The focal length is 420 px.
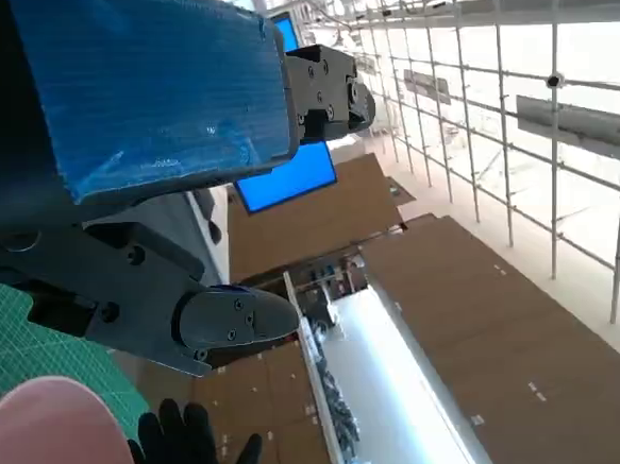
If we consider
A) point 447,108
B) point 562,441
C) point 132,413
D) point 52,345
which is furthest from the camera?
point 447,108

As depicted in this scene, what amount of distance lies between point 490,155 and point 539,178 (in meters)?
0.620

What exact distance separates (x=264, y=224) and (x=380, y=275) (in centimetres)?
129.6

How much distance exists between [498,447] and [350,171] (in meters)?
2.957

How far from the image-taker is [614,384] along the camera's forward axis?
6.970 ft

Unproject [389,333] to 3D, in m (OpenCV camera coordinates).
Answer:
(0.625, 0.803, 3.277)

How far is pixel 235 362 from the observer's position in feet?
9.691

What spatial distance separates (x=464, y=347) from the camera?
2585 mm

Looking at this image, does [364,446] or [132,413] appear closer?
[132,413]

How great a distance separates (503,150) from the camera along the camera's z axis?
11.963 feet

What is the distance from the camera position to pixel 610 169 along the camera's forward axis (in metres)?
2.750

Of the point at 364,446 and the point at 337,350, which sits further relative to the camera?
the point at 337,350

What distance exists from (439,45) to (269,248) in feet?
8.410

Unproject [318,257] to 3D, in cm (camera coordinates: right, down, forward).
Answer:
(7.8, 23.9, 391.1)

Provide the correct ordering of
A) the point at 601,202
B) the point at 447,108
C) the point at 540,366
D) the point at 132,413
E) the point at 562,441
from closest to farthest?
the point at 132,413 → the point at 562,441 → the point at 540,366 → the point at 601,202 → the point at 447,108

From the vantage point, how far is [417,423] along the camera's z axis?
2.579 m

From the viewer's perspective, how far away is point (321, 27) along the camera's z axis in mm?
4808

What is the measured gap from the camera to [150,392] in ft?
7.432

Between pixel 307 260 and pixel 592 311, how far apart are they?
2.247m

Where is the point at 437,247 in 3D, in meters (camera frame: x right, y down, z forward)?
(1.084, 0.137, 3.577)

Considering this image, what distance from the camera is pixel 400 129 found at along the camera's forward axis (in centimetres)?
529.4

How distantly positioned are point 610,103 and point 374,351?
223.1cm

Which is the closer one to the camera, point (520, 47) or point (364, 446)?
point (364, 446)
